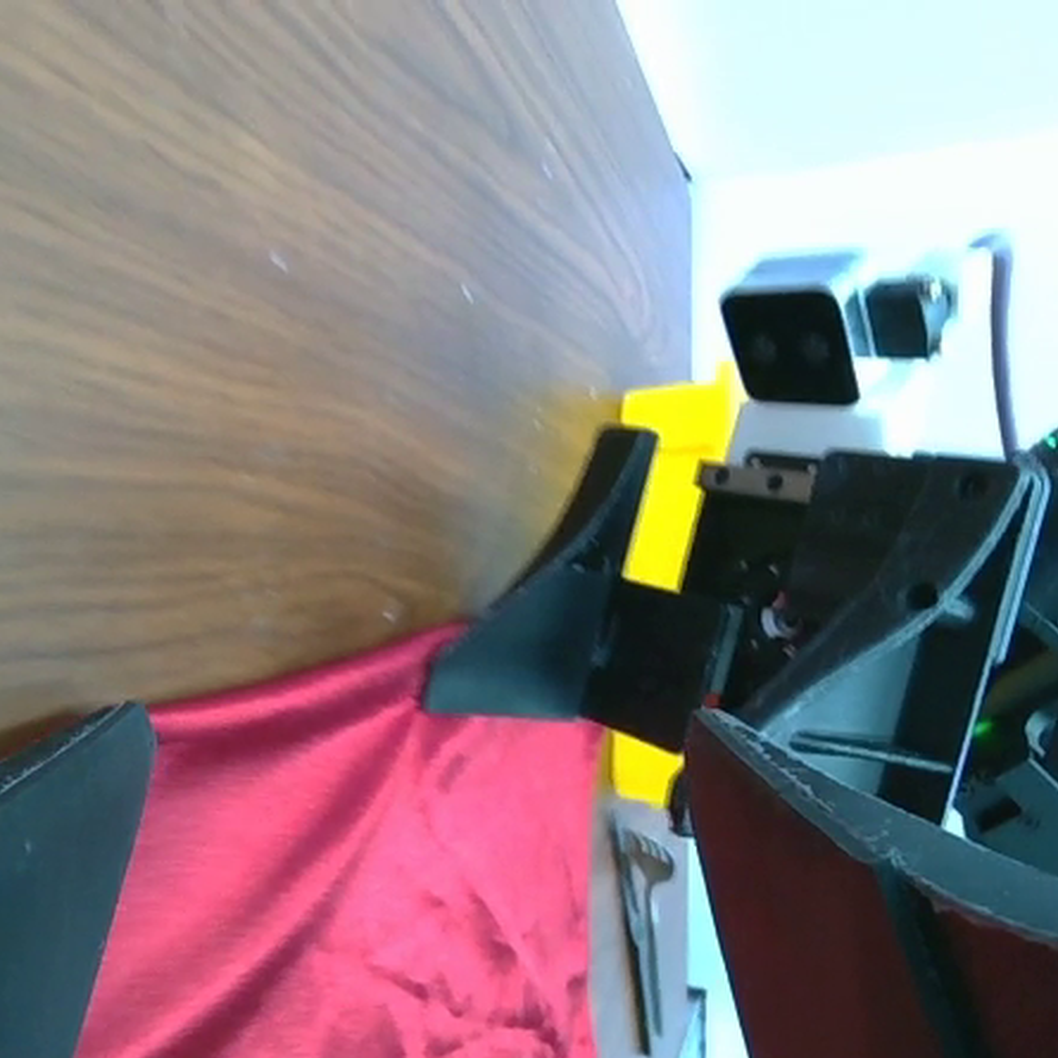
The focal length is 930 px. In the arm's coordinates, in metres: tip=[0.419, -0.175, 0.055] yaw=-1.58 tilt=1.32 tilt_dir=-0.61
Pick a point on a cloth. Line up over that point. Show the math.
Cloth: at (345, 952)
Going straight down, the gripper lands at: (179, 721)
Offset right in the image ≈ 0.067 m
Offset up in the image ≈ -0.059 m
Image right, in the arm's axes = (cos(yaw), sin(yaw)) = (cos(-1.58), sin(-1.58)) = (-0.009, -1.000)
Image up, in the arm's axes = (-sin(yaw), cos(yaw)) = (1.000, -0.009)
Move = offset right × image right + offset up × image up = 0.067 × (-0.009, -1.000) + (-0.059) × (1.000, -0.009) = (-0.060, -0.066) m
Target = tip + move = (0.419, -0.175) + (-0.060, -0.066) = (0.359, -0.241) m
Distance to move = √((-0.060)² + (-0.066)²) = 0.089 m
Lined up before moving (within 0.02 m)? 0.089 ≥ 0.02, so no
